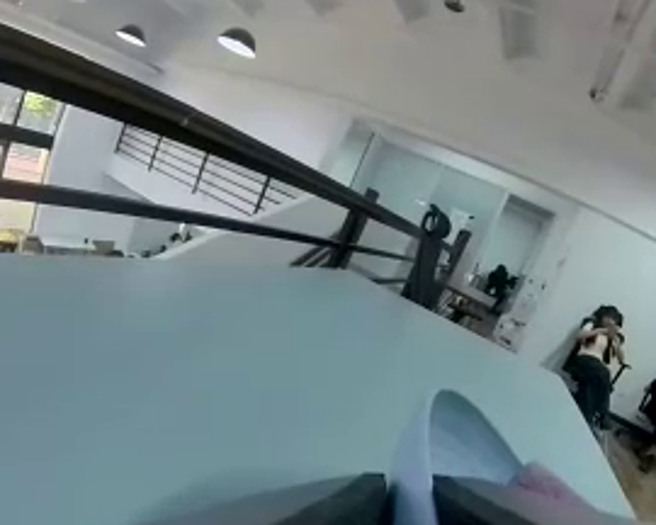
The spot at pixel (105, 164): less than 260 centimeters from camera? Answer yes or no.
No.

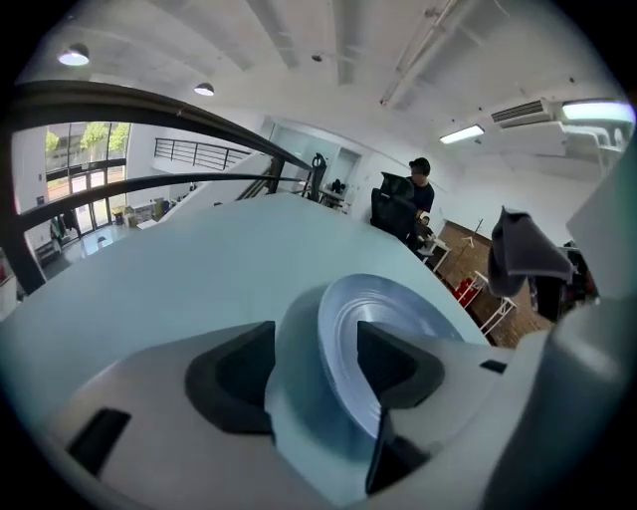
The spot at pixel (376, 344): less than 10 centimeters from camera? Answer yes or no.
Yes.

